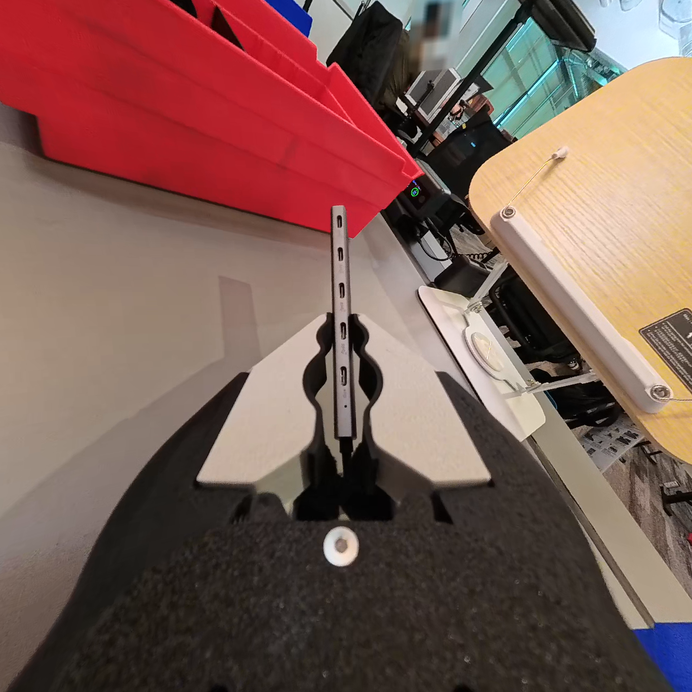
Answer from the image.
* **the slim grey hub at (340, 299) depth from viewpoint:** 13.8cm
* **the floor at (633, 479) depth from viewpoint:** 280.4cm
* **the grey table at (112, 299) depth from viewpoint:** 14.9cm
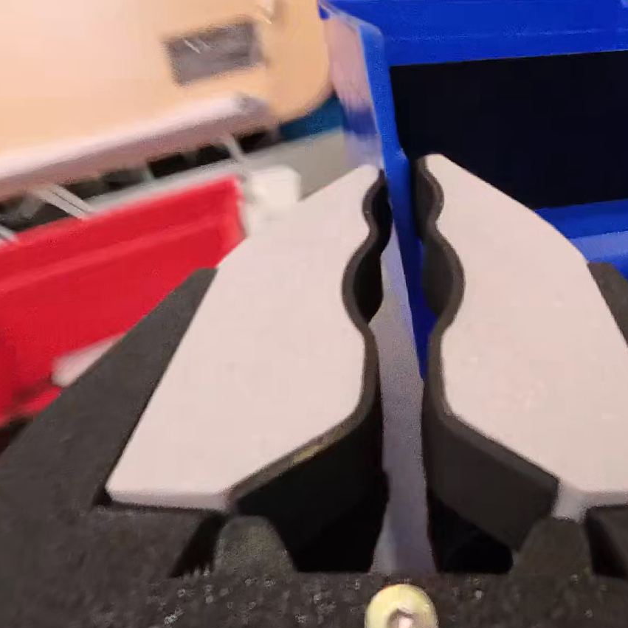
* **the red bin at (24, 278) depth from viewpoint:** 41.0cm
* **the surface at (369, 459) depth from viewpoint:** 8.0cm
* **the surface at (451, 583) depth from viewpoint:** 5.5cm
